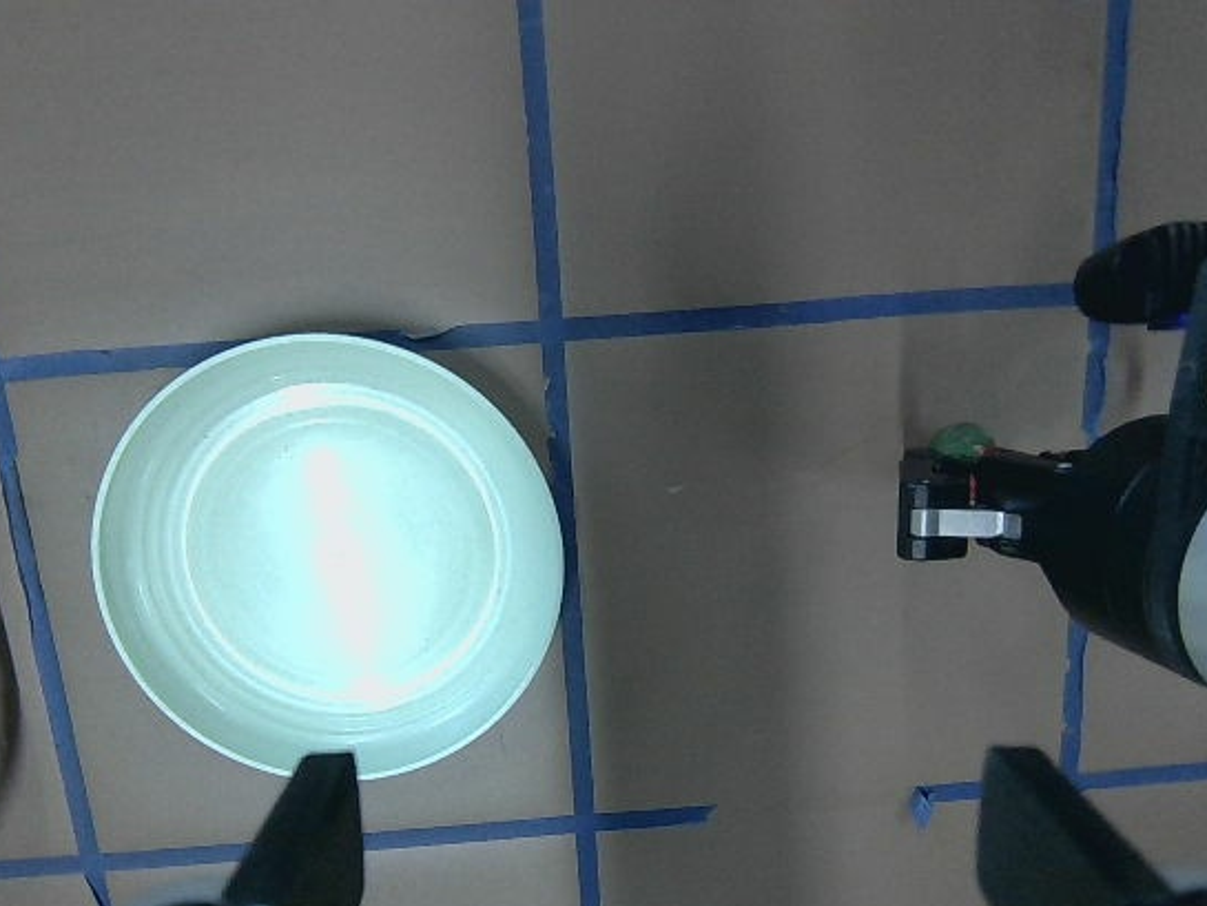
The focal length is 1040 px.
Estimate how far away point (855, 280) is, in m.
0.442
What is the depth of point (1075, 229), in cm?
44.1
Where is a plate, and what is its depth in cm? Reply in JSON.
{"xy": [326, 532], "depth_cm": 45.3}
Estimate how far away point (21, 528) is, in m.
0.453
